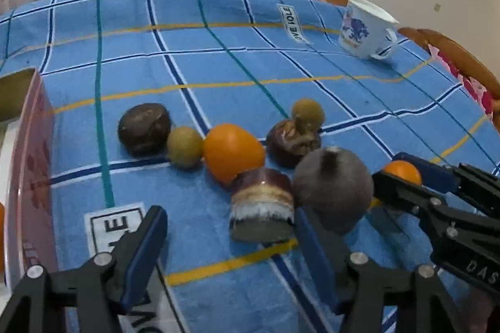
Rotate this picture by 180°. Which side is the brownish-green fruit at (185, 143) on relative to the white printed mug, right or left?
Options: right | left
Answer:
right
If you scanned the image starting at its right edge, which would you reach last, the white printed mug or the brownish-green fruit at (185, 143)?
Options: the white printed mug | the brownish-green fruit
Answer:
the brownish-green fruit
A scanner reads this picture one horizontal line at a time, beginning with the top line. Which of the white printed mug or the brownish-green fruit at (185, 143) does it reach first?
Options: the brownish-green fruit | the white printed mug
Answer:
the white printed mug
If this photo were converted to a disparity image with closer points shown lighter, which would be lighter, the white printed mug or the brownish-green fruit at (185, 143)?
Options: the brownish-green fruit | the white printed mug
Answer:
the brownish-green fruit
